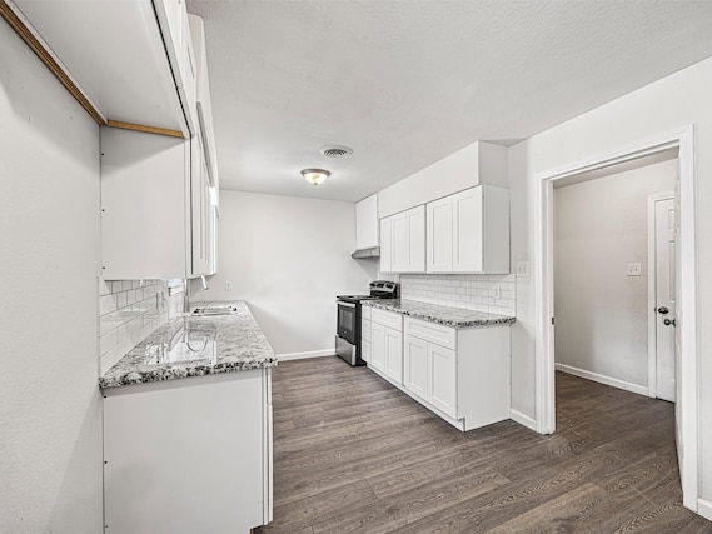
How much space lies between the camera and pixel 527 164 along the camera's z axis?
266 cm

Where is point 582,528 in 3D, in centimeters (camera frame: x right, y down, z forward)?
(114, 131, 161)

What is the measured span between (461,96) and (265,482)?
2380 mm

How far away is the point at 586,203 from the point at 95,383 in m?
4.66

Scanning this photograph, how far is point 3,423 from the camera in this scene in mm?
741

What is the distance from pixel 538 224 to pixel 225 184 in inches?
141

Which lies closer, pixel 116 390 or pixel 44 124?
pixel 44 124

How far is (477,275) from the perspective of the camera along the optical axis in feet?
10.3

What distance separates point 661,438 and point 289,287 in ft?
13.6

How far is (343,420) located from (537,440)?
151cm

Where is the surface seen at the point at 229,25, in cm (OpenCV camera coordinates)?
(-56, -107, 147)

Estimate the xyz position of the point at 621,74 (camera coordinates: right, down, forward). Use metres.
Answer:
(1.48, -1.07, 1.78)

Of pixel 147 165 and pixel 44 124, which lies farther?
pixel 147 165

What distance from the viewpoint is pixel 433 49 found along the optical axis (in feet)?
5.27

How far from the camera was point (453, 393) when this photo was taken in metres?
2.56

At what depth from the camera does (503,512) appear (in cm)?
173

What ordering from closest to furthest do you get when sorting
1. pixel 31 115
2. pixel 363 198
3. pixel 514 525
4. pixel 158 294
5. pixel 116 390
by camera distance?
pixel 31 115 < pixel 116 390 < pixel 514 525 < pixel 158 294 < pixel 363 198

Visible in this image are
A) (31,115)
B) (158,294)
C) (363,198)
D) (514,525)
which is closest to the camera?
(31,115)

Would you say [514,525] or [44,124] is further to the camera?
[514,525]

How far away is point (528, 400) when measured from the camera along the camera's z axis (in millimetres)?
2612

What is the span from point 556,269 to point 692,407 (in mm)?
2735

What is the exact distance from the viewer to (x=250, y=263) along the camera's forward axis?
15.0 ft

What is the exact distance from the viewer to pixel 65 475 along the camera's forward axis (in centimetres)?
101
